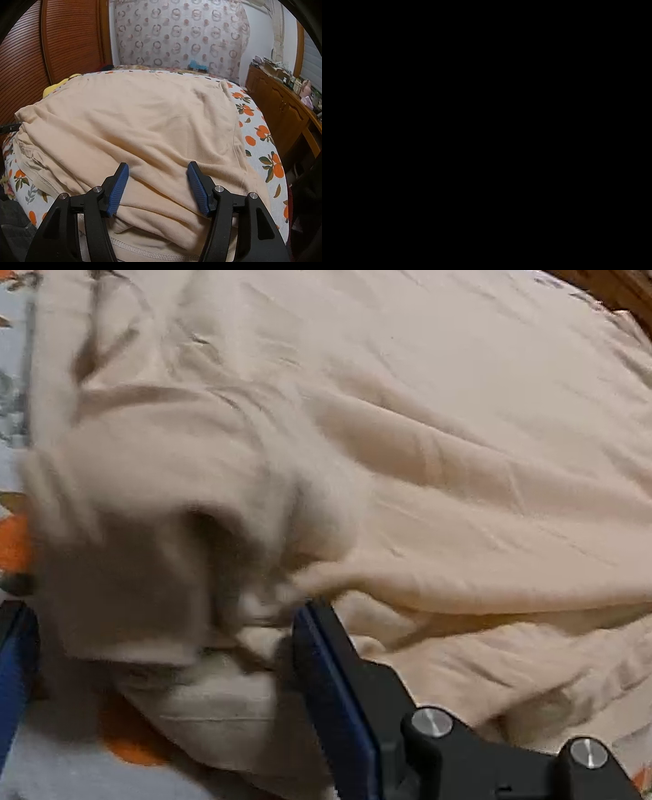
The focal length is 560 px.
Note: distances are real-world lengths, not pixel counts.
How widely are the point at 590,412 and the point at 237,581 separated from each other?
10.99 inches

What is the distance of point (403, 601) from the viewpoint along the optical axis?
0.150m

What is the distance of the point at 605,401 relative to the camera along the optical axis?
1.117ft

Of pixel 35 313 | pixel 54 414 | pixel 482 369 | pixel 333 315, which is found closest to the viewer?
pixel 54 414

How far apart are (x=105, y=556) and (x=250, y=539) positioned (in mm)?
27

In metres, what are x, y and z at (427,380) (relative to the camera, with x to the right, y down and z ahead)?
(0.045, -0.063, 0.229)

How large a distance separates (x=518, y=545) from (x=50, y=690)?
0.498 feet

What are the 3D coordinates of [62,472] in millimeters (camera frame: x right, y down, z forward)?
(-47, -11, 93)

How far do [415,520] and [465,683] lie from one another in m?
0.052

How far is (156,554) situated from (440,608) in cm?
8.8

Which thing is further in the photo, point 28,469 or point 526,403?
point 526,403

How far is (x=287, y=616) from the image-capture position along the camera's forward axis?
127 millimetres

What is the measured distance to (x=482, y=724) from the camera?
14.6cm

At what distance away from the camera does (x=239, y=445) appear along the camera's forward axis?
108mm

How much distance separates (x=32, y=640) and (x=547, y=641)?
14.9cm

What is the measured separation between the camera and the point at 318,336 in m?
0.209

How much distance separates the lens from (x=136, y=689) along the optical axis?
111 mm

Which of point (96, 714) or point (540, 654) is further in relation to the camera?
point (540, 654)

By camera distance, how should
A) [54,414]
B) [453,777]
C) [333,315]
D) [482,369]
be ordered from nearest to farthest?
[453,777] < [54,414] < [333,315] < [482,369]

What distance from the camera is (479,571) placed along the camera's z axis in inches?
6.65

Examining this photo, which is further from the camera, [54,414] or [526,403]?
[526,403]

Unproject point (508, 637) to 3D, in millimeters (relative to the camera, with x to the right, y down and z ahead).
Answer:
(57, 32, 166)

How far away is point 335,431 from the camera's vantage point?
0.173 m
